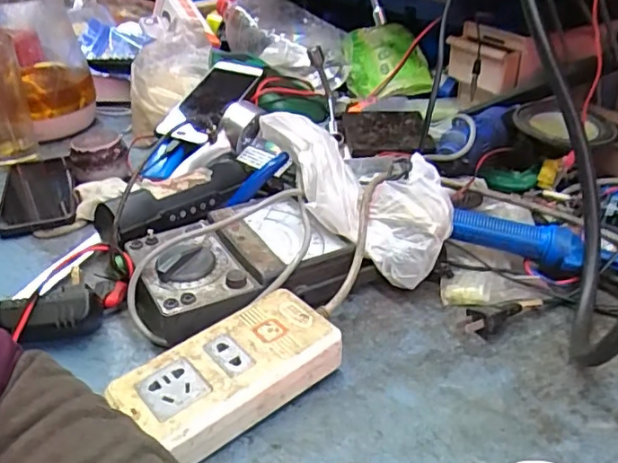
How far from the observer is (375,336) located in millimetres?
441

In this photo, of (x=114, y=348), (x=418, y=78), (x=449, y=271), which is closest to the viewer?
(x=114, y=348)

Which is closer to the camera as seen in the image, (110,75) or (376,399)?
(376,399)

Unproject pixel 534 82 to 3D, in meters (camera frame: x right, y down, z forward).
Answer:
(0.256, -0.169, 0.667)

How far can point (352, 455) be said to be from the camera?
350 millimetres

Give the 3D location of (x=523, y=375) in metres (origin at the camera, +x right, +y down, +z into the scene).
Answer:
(0.149, 0.100, 0.408)

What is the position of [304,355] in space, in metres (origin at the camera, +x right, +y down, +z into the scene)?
(-0.003, 0.080, 0.369)

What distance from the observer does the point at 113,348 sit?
429mm

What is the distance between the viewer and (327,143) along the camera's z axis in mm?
486

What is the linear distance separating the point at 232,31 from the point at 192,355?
2.130 feet

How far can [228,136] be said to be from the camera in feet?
2.066

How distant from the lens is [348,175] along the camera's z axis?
0.498m

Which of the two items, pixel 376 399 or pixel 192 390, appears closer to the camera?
pixel 192 390

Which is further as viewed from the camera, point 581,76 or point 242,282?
point 581,76

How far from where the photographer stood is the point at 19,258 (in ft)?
1.751

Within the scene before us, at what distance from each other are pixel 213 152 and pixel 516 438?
40.3 cm

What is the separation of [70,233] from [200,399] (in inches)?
11.84

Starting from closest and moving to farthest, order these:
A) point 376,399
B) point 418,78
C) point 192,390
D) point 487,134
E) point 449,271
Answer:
point 192,390
point 376,399
point 449,271
point 487,134
point 418,78

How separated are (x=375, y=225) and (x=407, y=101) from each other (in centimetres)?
35.7

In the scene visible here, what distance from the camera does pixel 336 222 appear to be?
468 mm

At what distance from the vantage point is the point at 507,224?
1.623 ft

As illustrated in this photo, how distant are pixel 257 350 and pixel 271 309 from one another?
40mm

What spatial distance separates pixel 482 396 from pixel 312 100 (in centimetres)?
43.3
